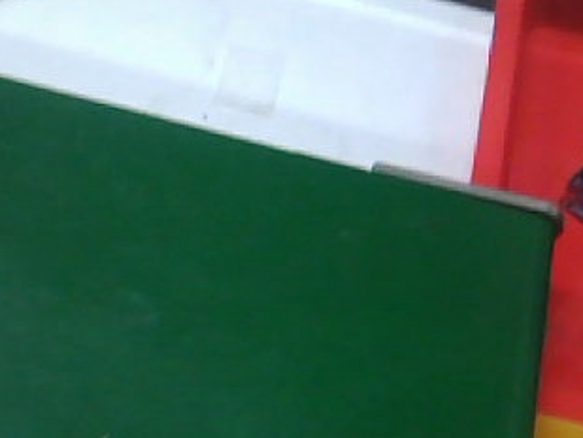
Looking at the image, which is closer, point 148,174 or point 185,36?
point 148,174

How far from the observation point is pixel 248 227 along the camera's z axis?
1.152 ft

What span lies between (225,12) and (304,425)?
255mm

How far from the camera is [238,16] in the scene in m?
0.493

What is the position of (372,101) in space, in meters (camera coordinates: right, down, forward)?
(0.041, -0.059, 0.474)

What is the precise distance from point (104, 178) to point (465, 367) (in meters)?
0.152

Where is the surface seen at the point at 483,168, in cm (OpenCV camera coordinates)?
(8.6, -2.2, 41.9)

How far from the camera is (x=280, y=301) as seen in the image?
0.338m

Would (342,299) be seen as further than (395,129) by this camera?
No

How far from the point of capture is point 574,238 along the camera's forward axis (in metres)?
0.445

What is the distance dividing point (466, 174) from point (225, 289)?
0.554ft

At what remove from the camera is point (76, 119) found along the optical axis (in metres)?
0.365

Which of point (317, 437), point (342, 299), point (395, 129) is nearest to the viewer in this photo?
point (317, 437)

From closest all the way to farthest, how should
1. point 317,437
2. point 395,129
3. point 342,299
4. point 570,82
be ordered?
point 317,437, point 342,299, point 395,129, point 570,82

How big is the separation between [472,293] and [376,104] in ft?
0.505

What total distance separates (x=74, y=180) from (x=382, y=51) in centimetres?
20.3

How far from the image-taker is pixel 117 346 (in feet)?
1.056

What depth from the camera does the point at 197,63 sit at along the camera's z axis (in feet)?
1.553

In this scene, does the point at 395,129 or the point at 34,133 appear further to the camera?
the point at 395,129

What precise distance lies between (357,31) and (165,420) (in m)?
0.262

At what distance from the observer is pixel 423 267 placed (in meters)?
0.351

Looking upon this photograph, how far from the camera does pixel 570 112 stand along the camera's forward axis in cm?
48.7

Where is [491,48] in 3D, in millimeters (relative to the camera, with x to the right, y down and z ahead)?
(99, -84, 467)
